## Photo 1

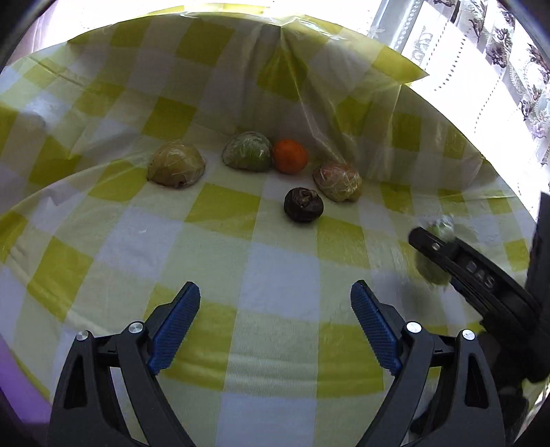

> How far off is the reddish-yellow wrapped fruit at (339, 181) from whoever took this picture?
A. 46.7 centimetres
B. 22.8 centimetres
B. 22.8 centimetres
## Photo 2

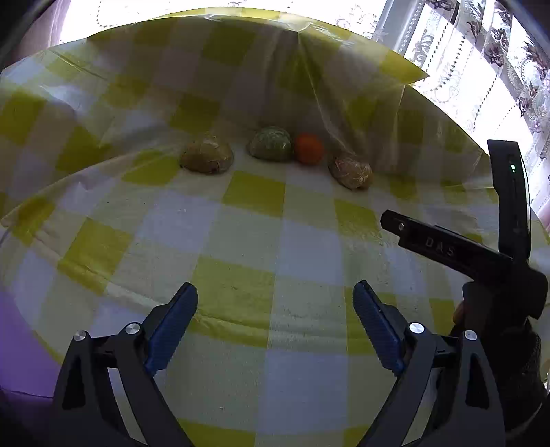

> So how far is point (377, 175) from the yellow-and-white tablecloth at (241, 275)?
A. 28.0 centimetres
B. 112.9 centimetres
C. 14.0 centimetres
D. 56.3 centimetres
A. 28.0 centimetres
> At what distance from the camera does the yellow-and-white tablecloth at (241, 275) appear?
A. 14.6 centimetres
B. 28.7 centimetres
A. 14.6 centimetres
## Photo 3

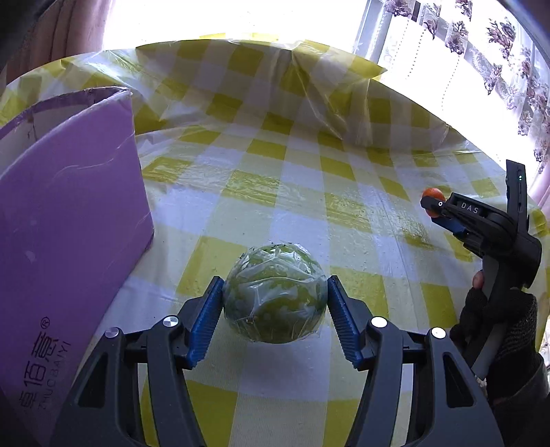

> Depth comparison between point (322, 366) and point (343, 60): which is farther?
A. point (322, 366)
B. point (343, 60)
B. point (343, 60)
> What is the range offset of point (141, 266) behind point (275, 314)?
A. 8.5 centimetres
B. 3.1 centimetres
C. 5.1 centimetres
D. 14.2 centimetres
C. 5.1 centimetres
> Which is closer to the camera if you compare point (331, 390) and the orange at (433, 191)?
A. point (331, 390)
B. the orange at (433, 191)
A. point (331, 390)
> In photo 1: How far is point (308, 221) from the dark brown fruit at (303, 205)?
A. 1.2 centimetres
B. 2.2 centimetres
B. 2.2 centimetres
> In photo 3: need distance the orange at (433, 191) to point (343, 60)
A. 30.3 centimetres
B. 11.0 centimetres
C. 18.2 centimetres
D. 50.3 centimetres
A. 30.3 centimetres
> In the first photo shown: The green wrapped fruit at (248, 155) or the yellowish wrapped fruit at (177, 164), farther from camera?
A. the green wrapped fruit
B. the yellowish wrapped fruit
A. the green wrapped fruit
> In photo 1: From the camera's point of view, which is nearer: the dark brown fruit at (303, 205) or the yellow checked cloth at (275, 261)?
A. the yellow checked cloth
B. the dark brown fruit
A. the yellow checked cloth
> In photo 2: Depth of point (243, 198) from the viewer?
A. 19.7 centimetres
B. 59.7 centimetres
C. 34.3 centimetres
A. 19.7 centimetres
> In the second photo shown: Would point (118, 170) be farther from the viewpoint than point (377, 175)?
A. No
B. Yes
A. No
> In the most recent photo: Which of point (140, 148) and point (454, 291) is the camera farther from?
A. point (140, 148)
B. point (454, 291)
A. point (140, 148)
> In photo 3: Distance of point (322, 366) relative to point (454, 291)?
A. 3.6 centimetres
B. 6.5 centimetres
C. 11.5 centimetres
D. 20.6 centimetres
D. 20.6 centimetres
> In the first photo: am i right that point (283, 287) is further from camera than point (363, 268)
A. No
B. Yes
A. No
